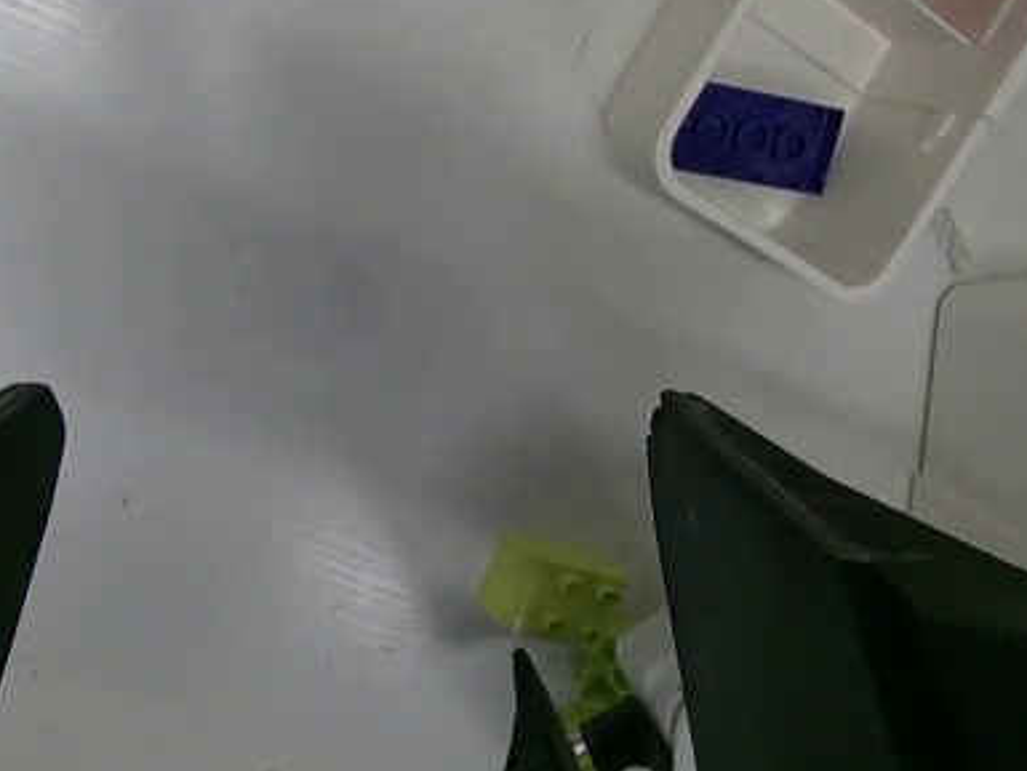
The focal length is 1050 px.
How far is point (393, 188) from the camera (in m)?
0.355
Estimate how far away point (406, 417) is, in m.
0.378
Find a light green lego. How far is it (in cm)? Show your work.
Position in the image: (548, 590)
Edge pixels: (483, 578), (619, 603)
Span in pixels = √((619 − 483)² + (603 − 578)²) = 138 px
Actual span ≈ 5.2 cm
Distance = focal length × actual span / span in pixels = 1050 × 5.2 / 138 = 39.6 cm
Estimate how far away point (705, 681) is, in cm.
11.6
